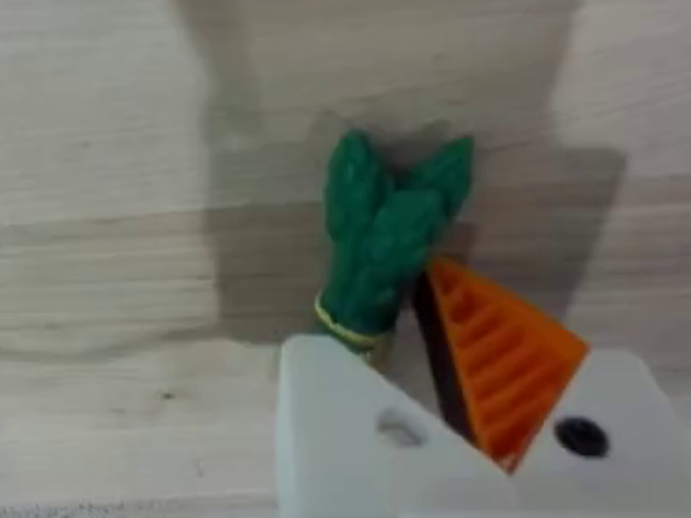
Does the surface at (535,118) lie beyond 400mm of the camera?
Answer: No
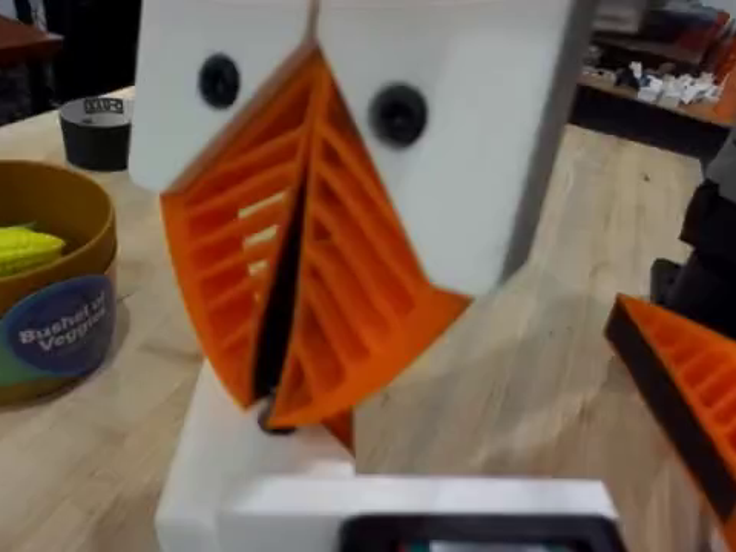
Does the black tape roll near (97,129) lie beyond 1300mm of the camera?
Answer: No
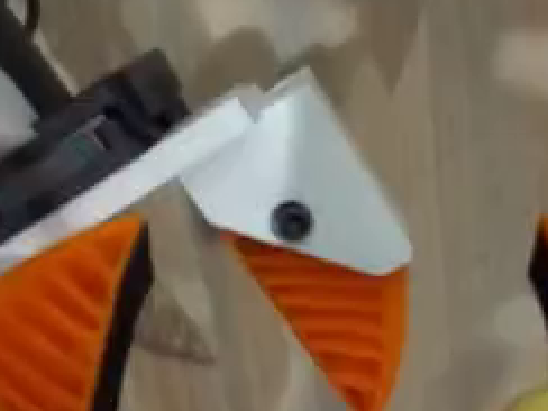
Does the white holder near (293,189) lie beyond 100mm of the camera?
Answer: Yes
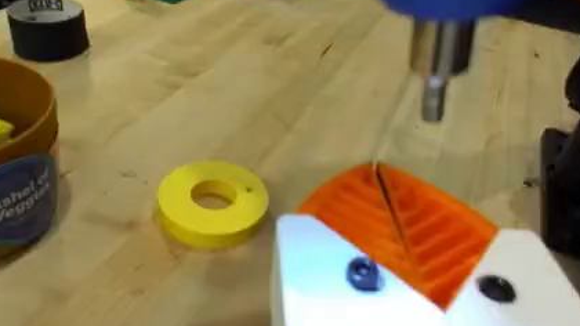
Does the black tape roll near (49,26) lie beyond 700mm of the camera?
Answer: No
